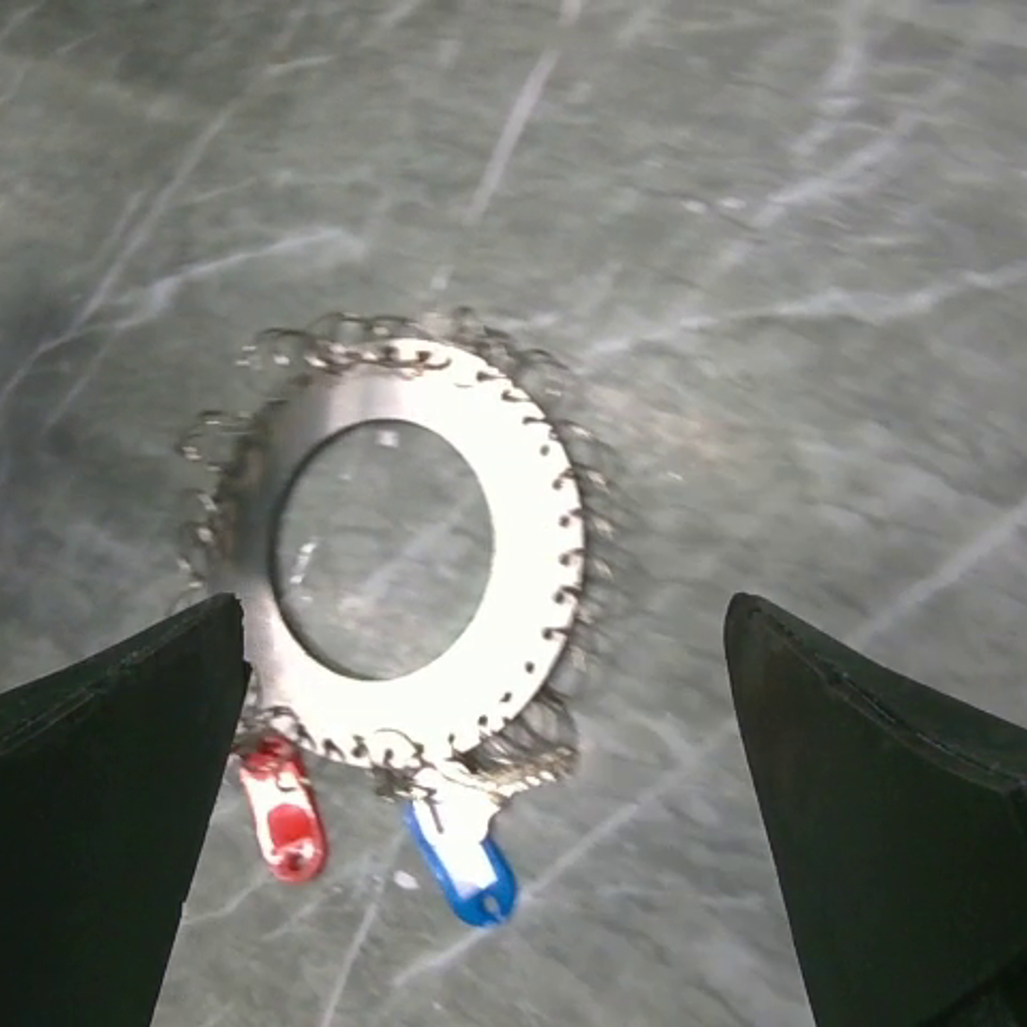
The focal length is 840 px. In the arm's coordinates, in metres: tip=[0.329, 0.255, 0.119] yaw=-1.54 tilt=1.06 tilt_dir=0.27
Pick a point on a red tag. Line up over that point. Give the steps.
Red tag: pixel (289, 829)
Where the gripper would land: (638, 617)
Gap right in the image ≈ -0.119 m
Gap up in the image ≈ -0.071 m
Image right, in the arm's axes = (cos(yaw), sin(yaw)) = (cos(-1.54), sin(-1.54)) = (0.031, -1.000)
Image up, in the arm's axes = (-sin(yaw), cos(yaw)) = (1.000, 0.031)
Move = gap right × image right + gap up × image up = -0.119 × (0.031, -1.000) + (-0.071) × (1.000, 0.031) = (-0.075, 0.117) m
Goal = tip + move = (0.329, 0.255) + (-0.075, 0.117) = (0.254, 0.372) m
Distance to move = √((-0.075)² + 0.117²) = 0.139 m
Lined up already (within 0.02 m)? 0.139 ≥ 0.02, so no
